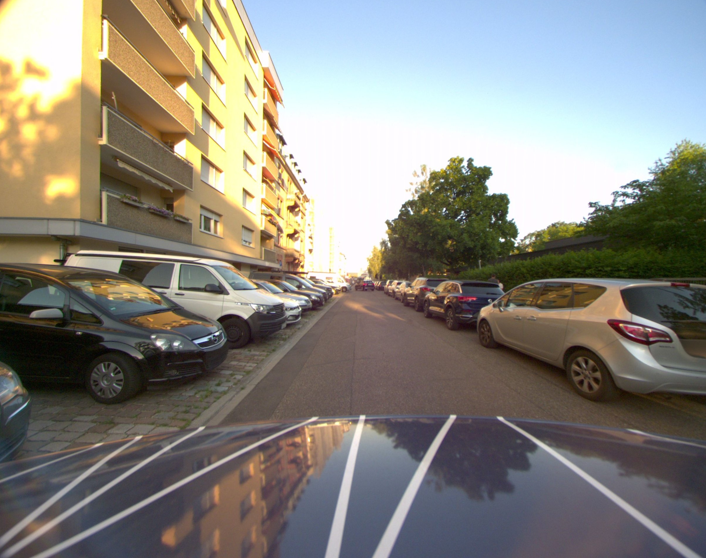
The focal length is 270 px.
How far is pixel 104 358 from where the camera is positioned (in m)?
3.28

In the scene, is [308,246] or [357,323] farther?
[308,246]

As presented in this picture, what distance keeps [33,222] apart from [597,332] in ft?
45.7

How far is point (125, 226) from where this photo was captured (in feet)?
31.7

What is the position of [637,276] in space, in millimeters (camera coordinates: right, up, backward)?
(9418, 74, -8500)

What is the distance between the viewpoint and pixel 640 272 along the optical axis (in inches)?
332

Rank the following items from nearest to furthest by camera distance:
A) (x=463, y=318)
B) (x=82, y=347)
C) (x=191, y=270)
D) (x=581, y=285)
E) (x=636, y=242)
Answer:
(x=82, y=347) → (x=191, y=270) → (x=463, y=318) → (x=581, y=285) → (x=636, y=242)

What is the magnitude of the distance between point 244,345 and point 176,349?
2.35 m

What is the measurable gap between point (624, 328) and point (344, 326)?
750 cm

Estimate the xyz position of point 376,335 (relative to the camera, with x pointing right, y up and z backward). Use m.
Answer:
(0.69, -1.66, -7.79)

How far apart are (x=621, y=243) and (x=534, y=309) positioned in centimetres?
1156

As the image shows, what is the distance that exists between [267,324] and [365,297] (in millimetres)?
17826

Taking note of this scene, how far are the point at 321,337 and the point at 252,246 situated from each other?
1650 centimetres

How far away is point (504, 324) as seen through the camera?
5140 mm

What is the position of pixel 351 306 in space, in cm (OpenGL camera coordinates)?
(-8, -169, -1675)

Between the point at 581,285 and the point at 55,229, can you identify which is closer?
the point at 55,229

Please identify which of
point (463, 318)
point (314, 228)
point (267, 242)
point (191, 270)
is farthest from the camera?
point (314, 228)

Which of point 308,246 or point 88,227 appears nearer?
point 88,227

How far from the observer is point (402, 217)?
2476 cm

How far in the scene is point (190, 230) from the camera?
13.3 m

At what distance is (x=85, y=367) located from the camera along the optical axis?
324 centimetres

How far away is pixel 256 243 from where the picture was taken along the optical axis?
22.6m

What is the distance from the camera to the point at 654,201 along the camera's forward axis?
9.06 m
